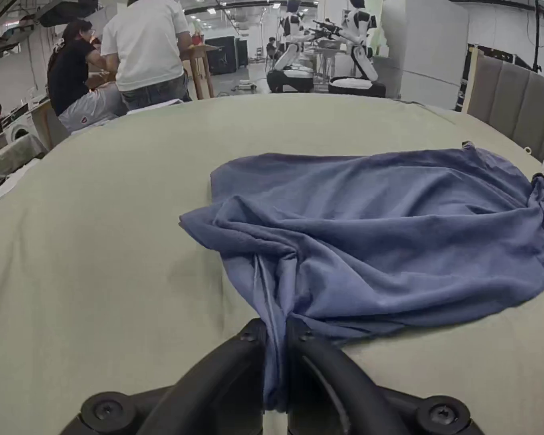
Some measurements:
### Check if pixel (x=169, y=263) is closer to camera than pixel (x=232, y=282). Answer yes or no.
no

### which is deeper pixel (x=286, y=62) or pixel (x=411, y=157)
pixel (x=286, y=62)

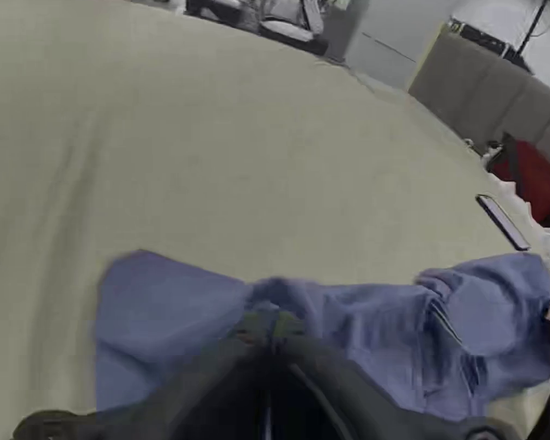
### Check if pixel (x=253, y=11) is closer to camera than pixel (x=443, y=82). Answer yes or no.
no

### which is deeper pixel (x=429, y=63) or pixel (x=248, y=275)
pixel (x=429, y=63)

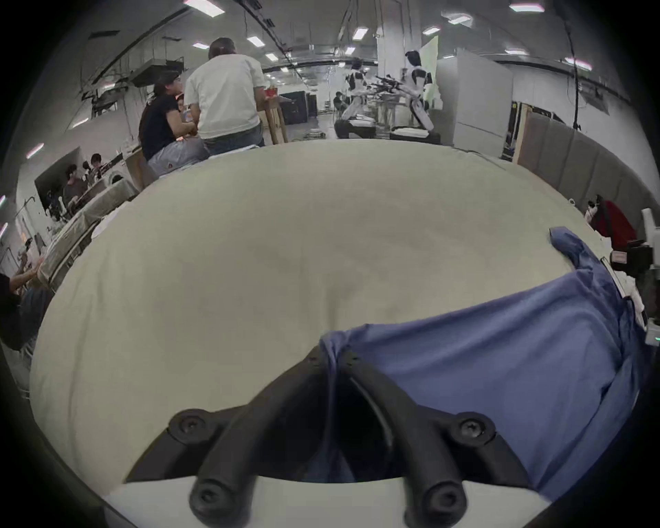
### Check if pixel (x=184, y=204) is closer to camera than pixel (x=192, y=144). Answer yes or no.
yes

### which is deeper pixel (x=319, y=270) or pixel (x=364, y=171)
pixel (x=364, y=171)

